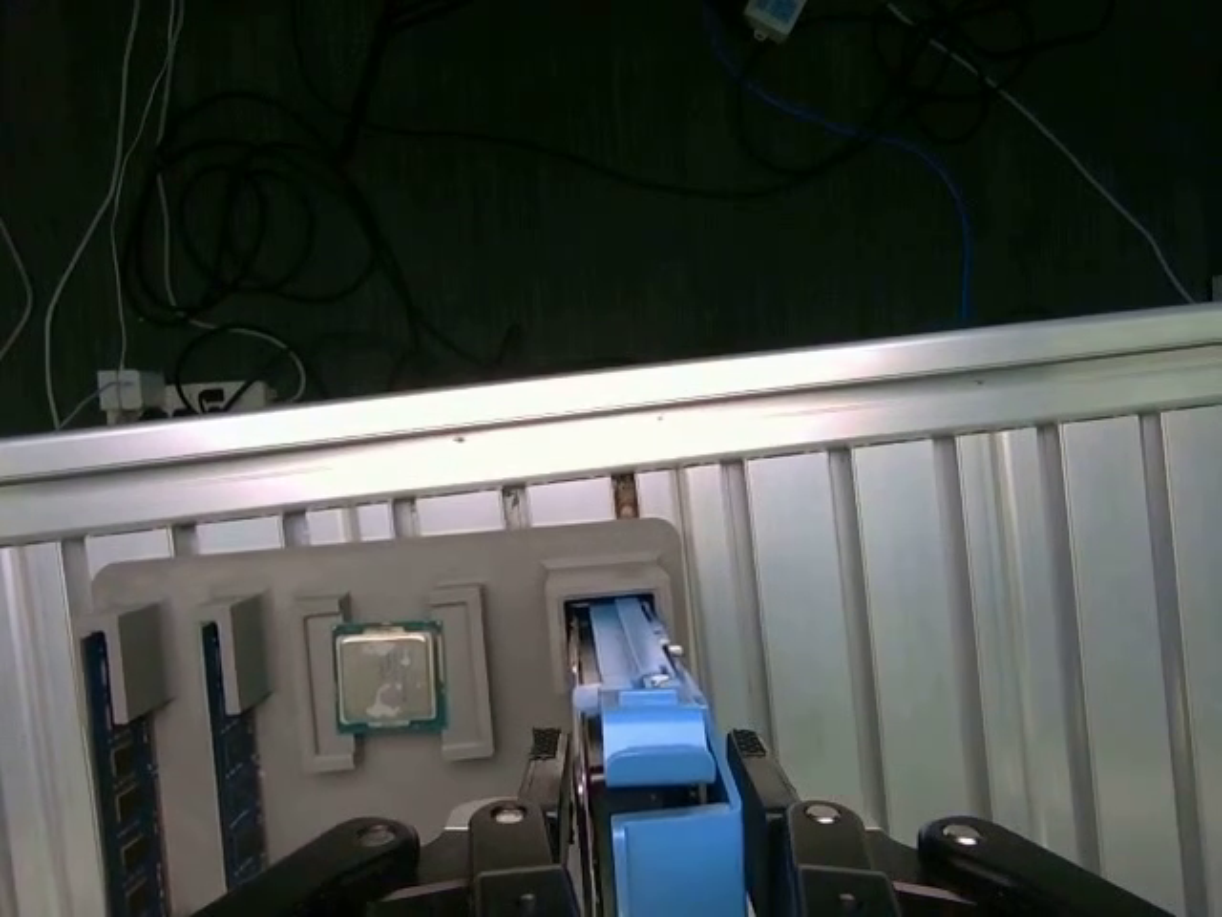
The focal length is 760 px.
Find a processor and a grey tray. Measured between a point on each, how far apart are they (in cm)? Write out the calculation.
Processor: pixel (392, 677), depth ≈ 25.3 cm
Grey tray: pixel (268, 574), depth ≈ 26.3 cm
Gap in the image plane ≈ 5.7 cm
Depth gap = 26.3 - 25.3 = 1.0 cm
Straight-line distance = √(gap in the image plane² + depth gap²) = √(5.7² + 1.0²) = 5.8 cm
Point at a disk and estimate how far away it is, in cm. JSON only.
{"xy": [629, 661], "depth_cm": 17.0}
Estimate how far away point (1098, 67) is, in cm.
111.9
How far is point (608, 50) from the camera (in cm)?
109.4
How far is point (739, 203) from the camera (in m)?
1.108
